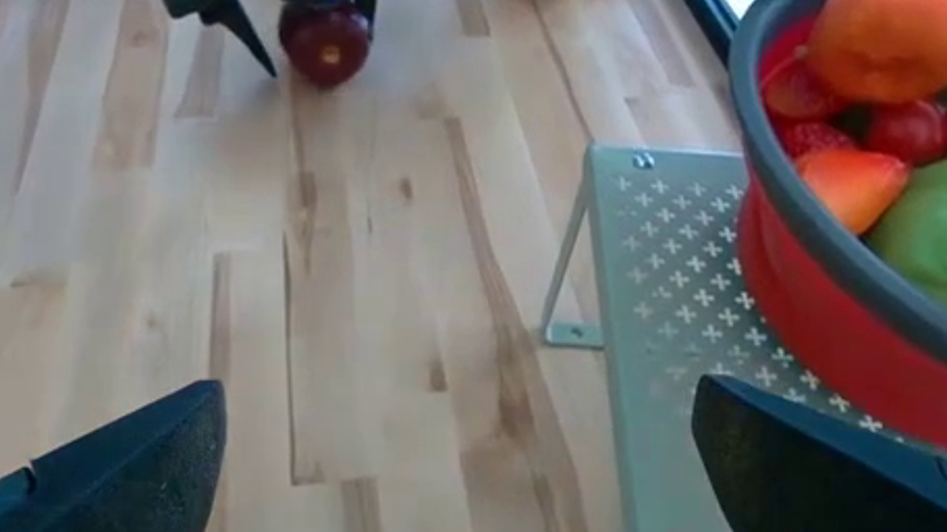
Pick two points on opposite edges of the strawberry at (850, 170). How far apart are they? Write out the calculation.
True span: about 2.3 cm
Edge pixels: (829, 149), (887, 207)
Span in the image = sqrt((887 - 829)^2 + (207 - 149)^2) = 82 px
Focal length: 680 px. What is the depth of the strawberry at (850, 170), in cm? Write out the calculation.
Depth = focal length * true span / span in the image = 680 * 2.3 / 82 = 19.1 cm
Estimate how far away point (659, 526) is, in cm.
20.1
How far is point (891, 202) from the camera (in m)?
0.196
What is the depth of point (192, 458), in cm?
9.4
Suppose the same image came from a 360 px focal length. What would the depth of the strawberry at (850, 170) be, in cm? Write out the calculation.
Depth = focal length * true span / span in the image = 360 * 2.3 / 82 = 10.1 cm
